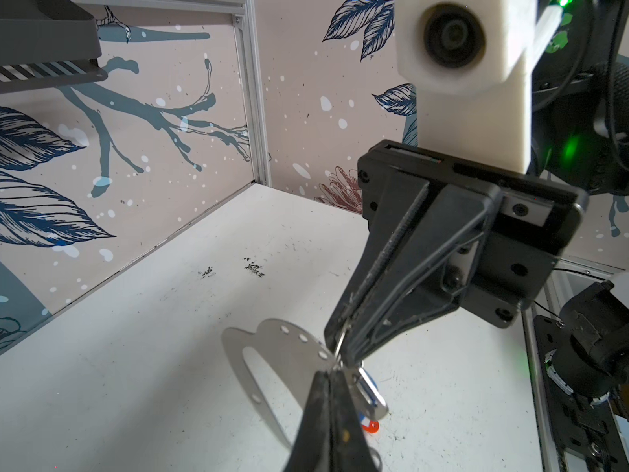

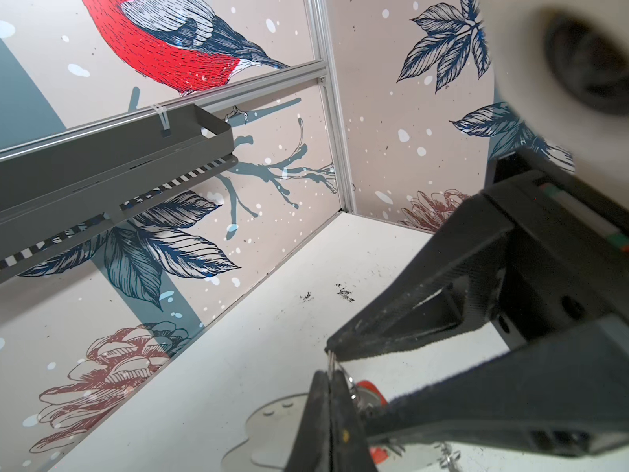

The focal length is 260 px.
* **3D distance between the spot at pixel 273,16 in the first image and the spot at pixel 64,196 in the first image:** 54.6 cm
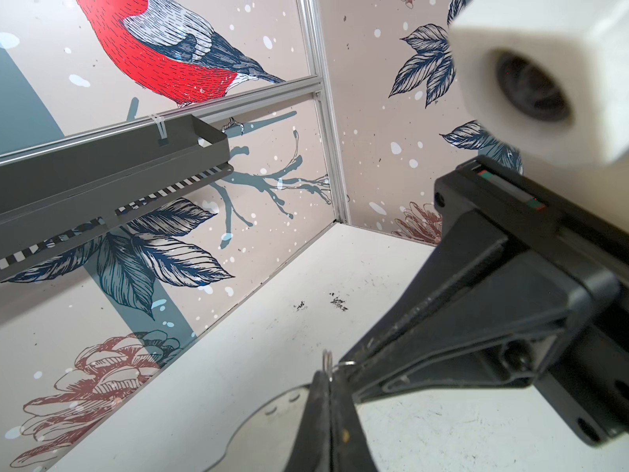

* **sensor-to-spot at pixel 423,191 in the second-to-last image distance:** 72.7 cm
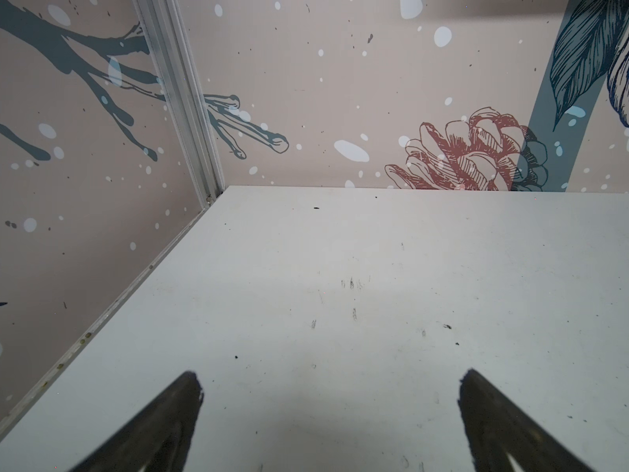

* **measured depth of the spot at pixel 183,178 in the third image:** 41.8 cm
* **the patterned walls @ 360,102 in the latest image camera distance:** 42.4 cm
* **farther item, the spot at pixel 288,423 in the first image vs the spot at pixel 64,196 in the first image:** The spot at pixel 64,196 in the first image
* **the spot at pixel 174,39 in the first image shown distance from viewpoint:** 54.0 cm
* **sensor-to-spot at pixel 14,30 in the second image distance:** 36.9 cm
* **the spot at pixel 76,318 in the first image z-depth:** 45.9 cm
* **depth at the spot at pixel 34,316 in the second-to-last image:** 45.1 cm
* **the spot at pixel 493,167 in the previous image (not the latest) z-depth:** 11.6 cm
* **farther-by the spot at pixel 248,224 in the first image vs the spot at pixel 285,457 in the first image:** 34.9 cm
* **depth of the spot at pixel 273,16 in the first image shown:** 60.9 cm
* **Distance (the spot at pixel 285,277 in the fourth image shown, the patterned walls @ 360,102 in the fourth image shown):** 29.4 cm
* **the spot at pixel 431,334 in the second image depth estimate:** 11.9 cm
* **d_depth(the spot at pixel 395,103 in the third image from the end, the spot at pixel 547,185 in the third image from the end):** 56.2 cm
